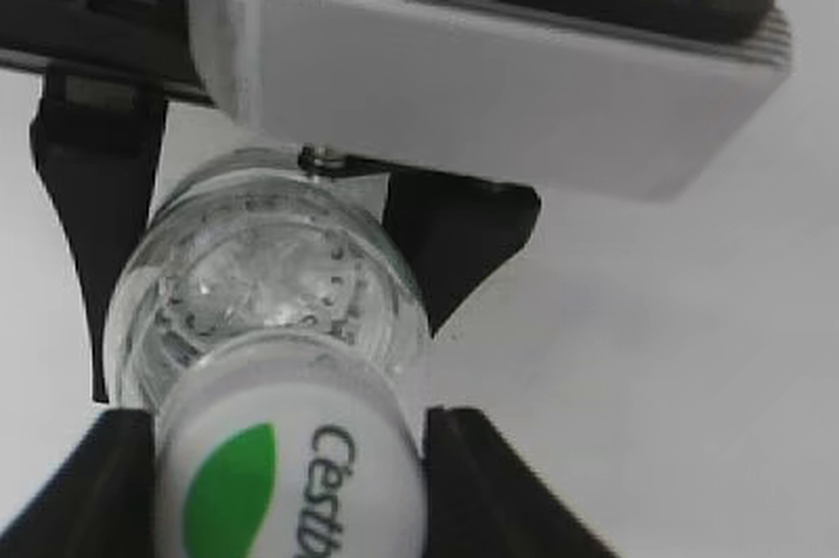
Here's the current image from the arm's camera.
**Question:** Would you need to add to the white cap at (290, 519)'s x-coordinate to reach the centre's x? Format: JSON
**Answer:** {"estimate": "yes"}

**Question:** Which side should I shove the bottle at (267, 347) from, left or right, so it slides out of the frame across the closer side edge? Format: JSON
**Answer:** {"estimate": "right"}

